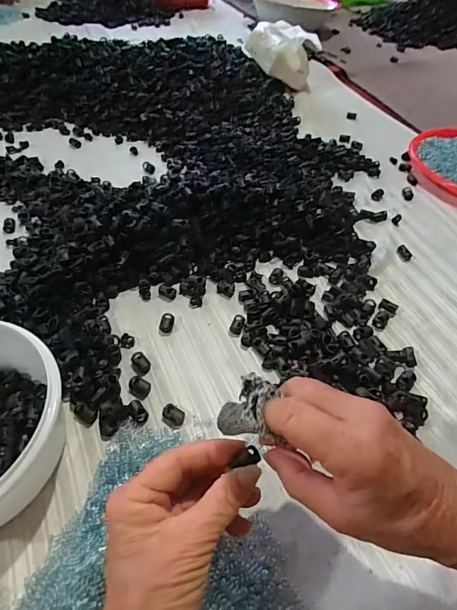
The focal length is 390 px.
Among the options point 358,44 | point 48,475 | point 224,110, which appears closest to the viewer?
point 48,475

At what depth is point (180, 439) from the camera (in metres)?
0.336

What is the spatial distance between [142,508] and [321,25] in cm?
120.5

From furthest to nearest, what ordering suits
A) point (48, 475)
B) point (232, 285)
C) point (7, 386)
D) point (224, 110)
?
1. point (224, 110)
2. point (232, 285)
3. point (7, 386)
4. point (48, 475)

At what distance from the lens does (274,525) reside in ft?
0.987

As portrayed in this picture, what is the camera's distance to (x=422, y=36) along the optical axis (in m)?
0.962

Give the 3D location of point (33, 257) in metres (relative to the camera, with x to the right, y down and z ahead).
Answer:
(-0.218, -0.053, 0.435)

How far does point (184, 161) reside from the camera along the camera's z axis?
0.605m

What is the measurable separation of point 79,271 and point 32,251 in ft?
0.256

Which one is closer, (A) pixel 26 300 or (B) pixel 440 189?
(A) pixel 26 300

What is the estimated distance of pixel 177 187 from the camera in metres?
0.492

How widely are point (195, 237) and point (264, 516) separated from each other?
0.303 metres

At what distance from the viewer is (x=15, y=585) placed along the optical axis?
0.271 meters

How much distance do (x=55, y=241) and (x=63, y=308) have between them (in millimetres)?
106

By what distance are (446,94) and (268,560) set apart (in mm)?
968

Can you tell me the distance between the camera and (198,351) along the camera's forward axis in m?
0.399

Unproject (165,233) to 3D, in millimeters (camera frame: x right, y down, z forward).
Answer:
(-73, -84, 457)

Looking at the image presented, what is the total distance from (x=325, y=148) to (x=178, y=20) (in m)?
0.723

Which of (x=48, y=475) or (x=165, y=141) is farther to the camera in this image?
(x=165, y=141)

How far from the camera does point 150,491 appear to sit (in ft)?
0.735

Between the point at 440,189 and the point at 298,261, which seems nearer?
the point at 298,261

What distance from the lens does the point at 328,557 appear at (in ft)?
0.947

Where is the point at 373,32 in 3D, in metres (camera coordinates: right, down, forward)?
(0.386, -0.727, 1.037)
